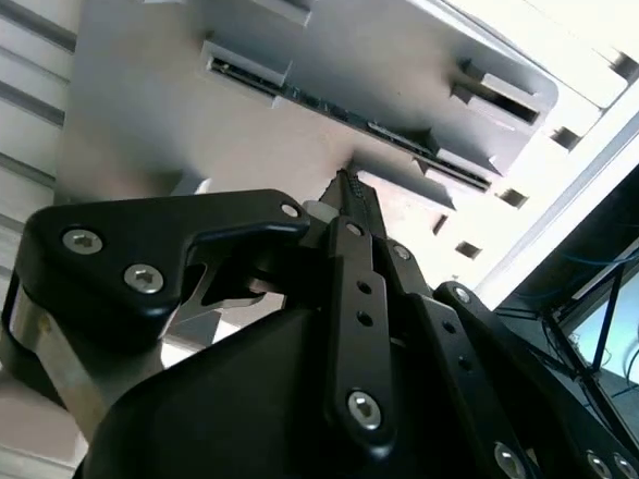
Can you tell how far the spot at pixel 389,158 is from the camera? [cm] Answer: 22.0cm
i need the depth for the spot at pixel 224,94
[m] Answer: 0.205m
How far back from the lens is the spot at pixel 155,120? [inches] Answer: 8.3in
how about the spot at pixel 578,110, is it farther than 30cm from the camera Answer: No
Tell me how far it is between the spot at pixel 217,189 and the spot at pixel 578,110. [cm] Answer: 18.9cm
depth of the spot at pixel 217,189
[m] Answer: 0.231m
